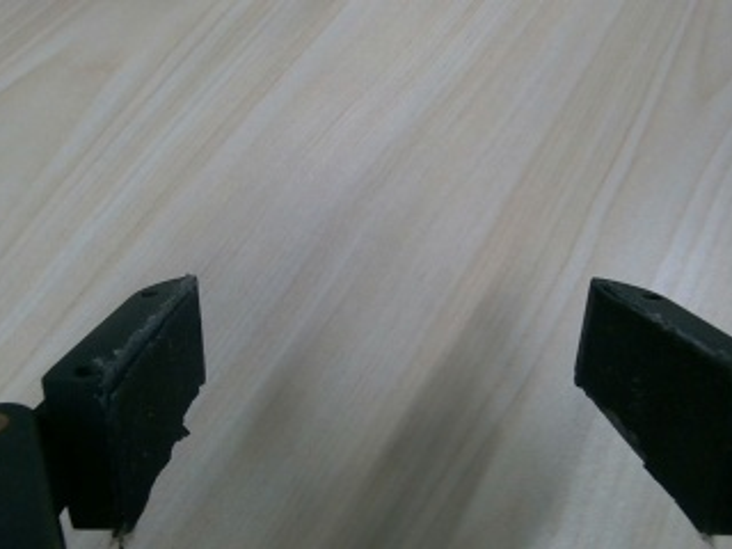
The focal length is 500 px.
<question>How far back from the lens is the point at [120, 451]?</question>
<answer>64 millimeters</answer>
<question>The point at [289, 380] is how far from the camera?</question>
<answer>126 millimeters</answer>
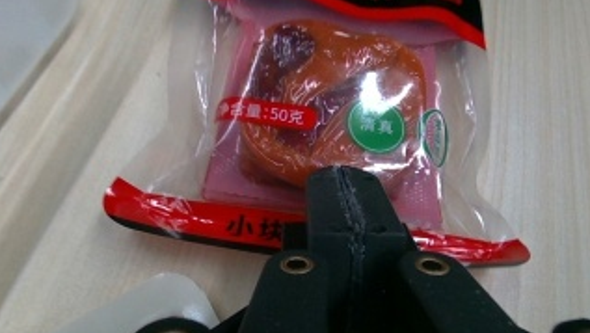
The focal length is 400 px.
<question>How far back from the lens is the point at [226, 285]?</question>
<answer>112 millimeters</answer>
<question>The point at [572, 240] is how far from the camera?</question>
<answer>128 millimeters</answer>
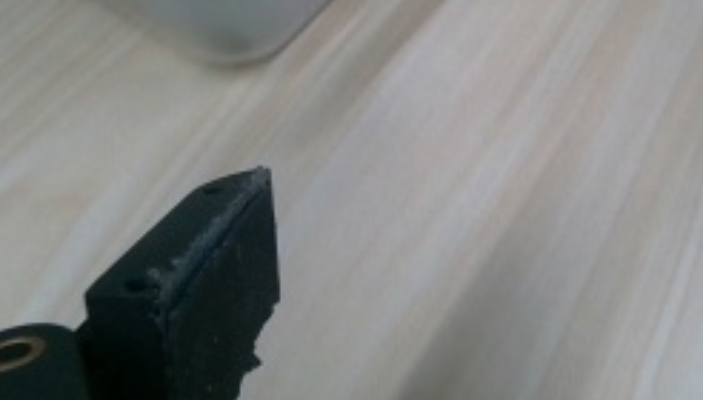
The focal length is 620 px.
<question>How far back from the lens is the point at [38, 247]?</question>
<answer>180 millimeters</answer>
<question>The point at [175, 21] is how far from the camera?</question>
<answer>176 millimeters</answer>
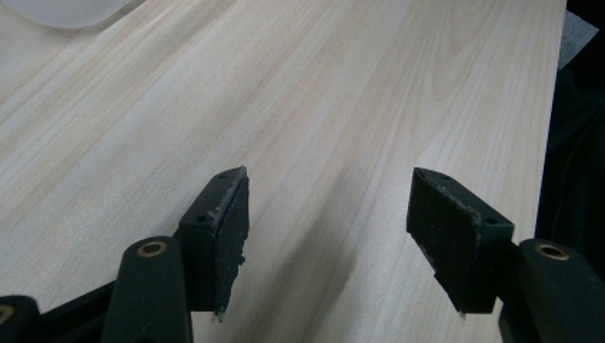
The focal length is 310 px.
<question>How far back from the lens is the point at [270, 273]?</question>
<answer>115 millimeters</answer>
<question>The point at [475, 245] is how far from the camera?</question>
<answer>65 millimeters</answer>
